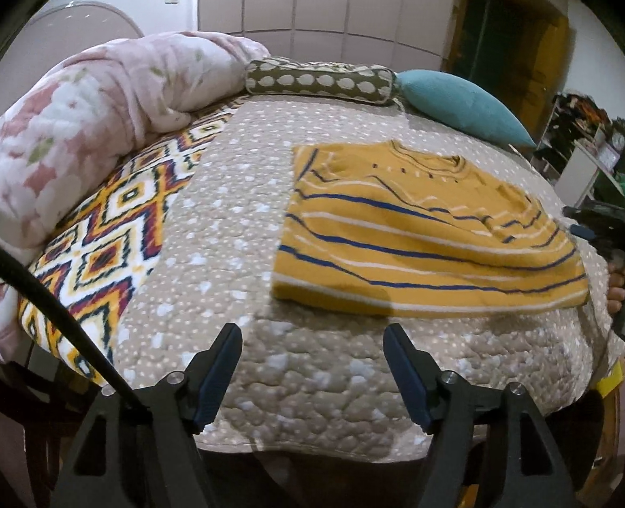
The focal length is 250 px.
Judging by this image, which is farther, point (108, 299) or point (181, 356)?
point (108, 299)

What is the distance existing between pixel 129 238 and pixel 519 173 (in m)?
0.77

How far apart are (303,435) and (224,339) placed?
0.10 metres

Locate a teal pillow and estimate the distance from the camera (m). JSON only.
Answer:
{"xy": [457, 100], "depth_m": 0.472}

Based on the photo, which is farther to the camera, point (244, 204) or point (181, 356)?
point (244, 204)

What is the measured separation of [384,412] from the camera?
0.14 metres

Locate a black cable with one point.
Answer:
(52, 306)

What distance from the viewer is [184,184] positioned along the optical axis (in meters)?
0.30

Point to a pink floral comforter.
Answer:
(93,124)

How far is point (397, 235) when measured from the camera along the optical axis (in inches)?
8.59

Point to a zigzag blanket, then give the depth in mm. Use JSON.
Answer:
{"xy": [113, 242], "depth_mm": 232}

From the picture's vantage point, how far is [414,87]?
0.48 meters

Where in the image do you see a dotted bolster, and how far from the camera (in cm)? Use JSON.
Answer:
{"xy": [320, 80], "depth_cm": 52.7}

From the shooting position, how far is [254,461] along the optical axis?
0.13m

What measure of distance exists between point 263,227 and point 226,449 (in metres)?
0.20

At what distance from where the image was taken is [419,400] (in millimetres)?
68

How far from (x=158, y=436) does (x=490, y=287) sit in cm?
25.7

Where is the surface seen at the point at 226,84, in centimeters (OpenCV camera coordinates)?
(-22.0, -43.8, 50.6)

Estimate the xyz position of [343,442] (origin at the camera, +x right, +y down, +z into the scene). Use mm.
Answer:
(22, 133, 138)

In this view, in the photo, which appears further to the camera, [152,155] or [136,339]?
[152,155]

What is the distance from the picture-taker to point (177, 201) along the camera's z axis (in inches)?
10.69

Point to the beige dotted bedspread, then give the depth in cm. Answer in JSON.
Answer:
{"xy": [235, 193], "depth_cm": 28.6}

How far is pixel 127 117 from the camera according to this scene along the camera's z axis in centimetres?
30.6
